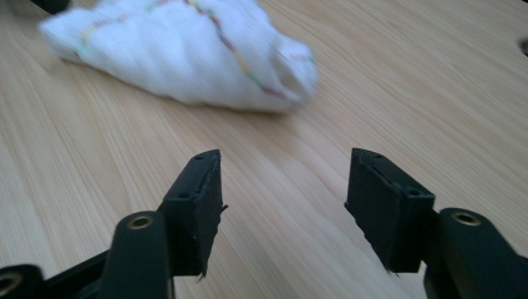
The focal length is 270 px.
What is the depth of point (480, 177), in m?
0.19
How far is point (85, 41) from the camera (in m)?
0.19
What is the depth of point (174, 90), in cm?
18.6
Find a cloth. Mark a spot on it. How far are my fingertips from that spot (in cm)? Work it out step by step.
Where the fingertips would meet: at (284, 165), depth ≈ 11.2 cm
Cloth: at (187, 52), depth ≈ 17.1 cm
Forward = object depth - fingertip depth = 17.1 - 11.2 = 5.9 cm
Right of the fingertips ≈ -5.7 cm
Down from the fingertips ≈ -6.8 cm
Total distance = √(forward² + right² + down²) = √(5.9² + (-5.7)² + (-6.8)²) = 10.7 cm
